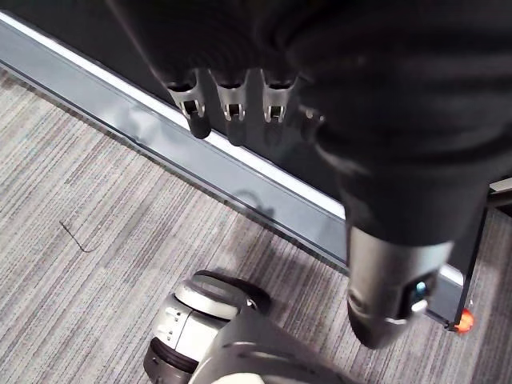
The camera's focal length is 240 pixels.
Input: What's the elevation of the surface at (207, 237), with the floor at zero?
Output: Relative to the floor, the height of the surface at (207, 237) is 0.0 centimetres.
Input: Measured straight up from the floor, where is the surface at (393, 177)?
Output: The surface at (393, 177) is 50.2 centimetres above the floor.
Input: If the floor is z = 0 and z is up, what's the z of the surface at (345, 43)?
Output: The surface at (345, 43) is 52.0 centimetres above the floor.
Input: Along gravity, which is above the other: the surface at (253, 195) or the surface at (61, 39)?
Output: Of the surface at (253, 195) and the surface at (61, 39), the surface at (61, 39) is higher.
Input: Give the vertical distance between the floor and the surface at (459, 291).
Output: Relative to the floor, the height of the surface at (459, 291) is 13.4 centimetres.
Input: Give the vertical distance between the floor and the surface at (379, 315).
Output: Measured up from the floor, the surface at (379, 315) is at 45.1 centimetres.
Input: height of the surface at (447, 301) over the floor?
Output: The surface at (447, 301) is 13.4 centimetres above the floor.
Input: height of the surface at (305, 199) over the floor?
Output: Relative to the floor, the height of the surface at (305, 199) is 13.4 centimetres.
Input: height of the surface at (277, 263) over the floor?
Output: Measured up from the floor, the surface at (277, 263) is at 0.0 centimetres.
